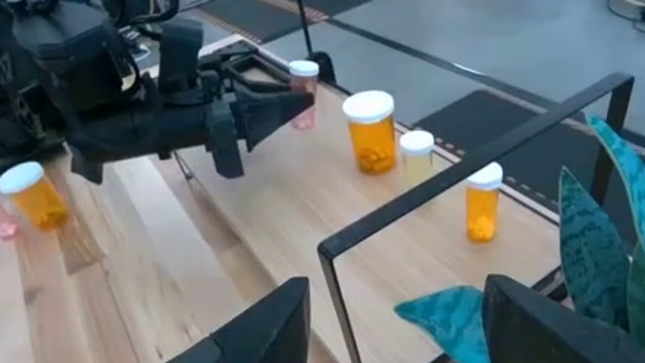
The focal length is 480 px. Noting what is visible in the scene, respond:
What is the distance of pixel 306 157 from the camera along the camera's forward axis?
0.489 metres

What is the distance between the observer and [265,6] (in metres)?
3.845

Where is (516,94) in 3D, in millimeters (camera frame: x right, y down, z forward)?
(952, -423, 2285)

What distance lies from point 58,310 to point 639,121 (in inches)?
86.19

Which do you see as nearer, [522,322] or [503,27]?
[522,322]

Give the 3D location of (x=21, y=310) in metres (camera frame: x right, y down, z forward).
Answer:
(-0.289, 0.125, 0.461)

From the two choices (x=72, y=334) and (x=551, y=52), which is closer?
(x=72, y=334)

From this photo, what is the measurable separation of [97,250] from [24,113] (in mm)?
160

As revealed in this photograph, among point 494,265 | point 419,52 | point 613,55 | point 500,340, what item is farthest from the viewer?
point 419,52

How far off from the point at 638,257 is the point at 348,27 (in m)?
3.364

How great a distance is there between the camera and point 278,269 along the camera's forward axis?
37.3 centimetres

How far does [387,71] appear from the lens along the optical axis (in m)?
2.726

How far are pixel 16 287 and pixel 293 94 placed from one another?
34.3 cm

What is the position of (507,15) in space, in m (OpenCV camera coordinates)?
(1.204, -1.073, 3.057)

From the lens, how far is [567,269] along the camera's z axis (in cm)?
18.4

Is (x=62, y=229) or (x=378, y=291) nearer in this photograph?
(x=378, y=291)

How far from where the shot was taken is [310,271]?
36.4cm

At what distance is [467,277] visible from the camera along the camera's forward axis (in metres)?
0.327

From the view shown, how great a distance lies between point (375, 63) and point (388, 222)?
9.035 ft

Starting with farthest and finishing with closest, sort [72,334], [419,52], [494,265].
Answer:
[419,52] → [72,334] → [494,265]

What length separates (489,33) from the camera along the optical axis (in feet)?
9.485

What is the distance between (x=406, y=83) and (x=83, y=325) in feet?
7.662

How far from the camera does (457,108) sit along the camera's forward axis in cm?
230.0
